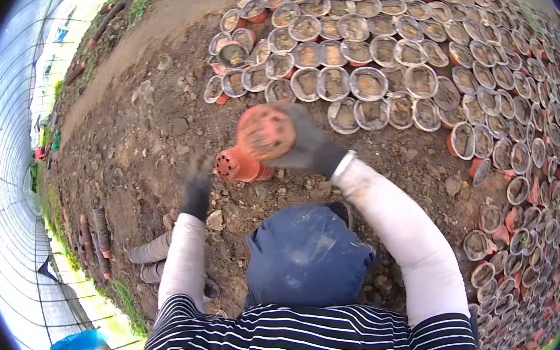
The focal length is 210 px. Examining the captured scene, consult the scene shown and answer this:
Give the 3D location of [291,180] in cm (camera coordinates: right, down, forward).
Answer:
(3.4, 1.6, 61.0)

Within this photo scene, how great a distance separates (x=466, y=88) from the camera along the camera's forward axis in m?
0.37

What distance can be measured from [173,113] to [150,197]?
0.44m

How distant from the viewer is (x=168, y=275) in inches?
12.20

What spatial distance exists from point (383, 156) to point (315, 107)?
24.8cm

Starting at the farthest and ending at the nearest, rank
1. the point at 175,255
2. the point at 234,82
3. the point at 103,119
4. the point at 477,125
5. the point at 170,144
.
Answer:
the point at 103,119 > the point at 170,144 > the point at 234,82 > the point at 477,125 > the point at 175,255

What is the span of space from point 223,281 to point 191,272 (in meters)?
0.56

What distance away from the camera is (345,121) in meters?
0.54

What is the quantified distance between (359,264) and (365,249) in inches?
0.84

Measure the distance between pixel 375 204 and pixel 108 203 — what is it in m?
1.68

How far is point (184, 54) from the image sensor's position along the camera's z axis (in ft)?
2.36

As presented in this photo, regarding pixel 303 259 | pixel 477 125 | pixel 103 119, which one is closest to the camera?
pixel 303 259

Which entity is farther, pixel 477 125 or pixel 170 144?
pixel 170 144

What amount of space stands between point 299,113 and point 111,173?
128.9 cm

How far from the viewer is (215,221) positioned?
721 mm

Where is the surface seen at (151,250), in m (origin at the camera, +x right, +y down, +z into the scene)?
(-0.640, 0.371, 0.837)

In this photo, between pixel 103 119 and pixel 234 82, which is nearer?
pixel 234 82

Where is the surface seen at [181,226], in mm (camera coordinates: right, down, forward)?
(-193, 101, 363)

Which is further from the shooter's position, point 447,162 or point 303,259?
point 447,162

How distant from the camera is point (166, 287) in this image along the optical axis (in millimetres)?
297

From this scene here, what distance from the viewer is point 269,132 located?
10.29 inches

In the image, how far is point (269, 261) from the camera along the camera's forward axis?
213 millimetres

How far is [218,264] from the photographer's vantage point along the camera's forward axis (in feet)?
2.63
